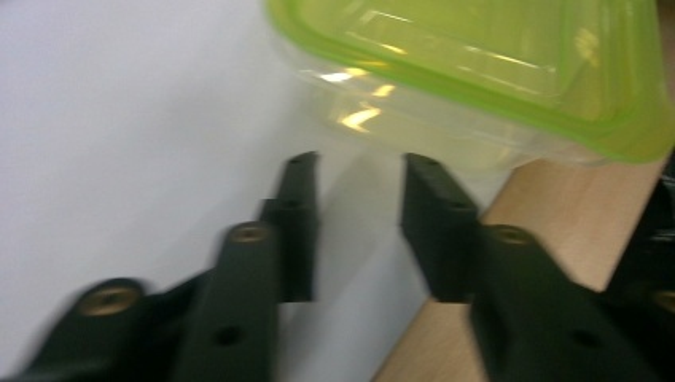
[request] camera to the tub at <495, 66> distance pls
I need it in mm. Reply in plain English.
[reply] Around 169mm.
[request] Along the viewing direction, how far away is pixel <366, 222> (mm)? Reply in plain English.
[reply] The camera is 129mm from pixel <366, 222>.
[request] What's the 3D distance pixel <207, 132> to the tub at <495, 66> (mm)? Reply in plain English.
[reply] Straight line: 138mm.
